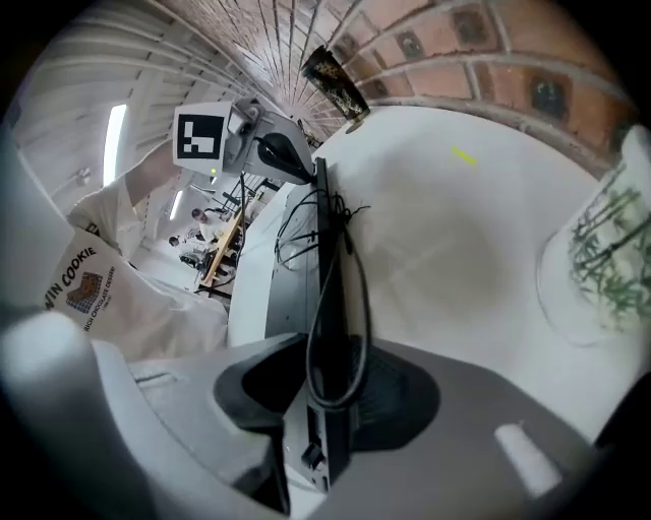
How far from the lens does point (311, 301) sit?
0.419 feet

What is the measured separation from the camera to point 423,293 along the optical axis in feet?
0.321

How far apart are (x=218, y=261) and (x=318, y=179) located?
1.252 metres

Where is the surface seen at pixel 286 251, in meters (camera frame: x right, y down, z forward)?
(-0.051, -0.009, 0.191)

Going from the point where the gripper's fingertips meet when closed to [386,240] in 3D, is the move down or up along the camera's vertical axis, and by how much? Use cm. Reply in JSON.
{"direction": "up", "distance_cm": 7.0}

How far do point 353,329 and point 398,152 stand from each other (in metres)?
0.221

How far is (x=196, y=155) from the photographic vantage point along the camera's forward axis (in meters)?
0.129

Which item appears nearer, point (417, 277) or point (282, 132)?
point (417, 277)

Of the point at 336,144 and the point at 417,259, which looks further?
the point at 336,144

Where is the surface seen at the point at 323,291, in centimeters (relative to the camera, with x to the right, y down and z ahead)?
(-0.2, 2.8, 12.3)

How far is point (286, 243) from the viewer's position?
0.201 metres

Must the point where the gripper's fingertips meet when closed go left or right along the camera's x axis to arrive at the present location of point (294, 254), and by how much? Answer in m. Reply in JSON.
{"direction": "left", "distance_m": 0.029}

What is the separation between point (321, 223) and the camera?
15.7 centimetres

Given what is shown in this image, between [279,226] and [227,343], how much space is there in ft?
0.977

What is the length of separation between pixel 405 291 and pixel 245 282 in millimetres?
347

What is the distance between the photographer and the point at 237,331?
0.274 m

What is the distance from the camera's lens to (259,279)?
0.951 ft

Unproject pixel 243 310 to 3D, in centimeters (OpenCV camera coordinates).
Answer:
(-17.3, 10.9, 29.0)

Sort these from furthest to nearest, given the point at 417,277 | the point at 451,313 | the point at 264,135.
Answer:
the point at 264,135 > the point at 417,277 > the point at 451,313

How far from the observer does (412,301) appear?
0.101m

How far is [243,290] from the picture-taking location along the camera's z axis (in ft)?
1.084

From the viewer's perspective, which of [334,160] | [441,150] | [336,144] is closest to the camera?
[441,150]

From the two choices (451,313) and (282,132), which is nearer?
(451,313)

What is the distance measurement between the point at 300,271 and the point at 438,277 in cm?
11.9

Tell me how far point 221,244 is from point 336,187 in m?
1.427

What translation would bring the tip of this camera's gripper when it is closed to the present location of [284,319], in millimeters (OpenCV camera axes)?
(-34, 7, 36)

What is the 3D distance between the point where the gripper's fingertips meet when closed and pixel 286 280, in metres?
0.071
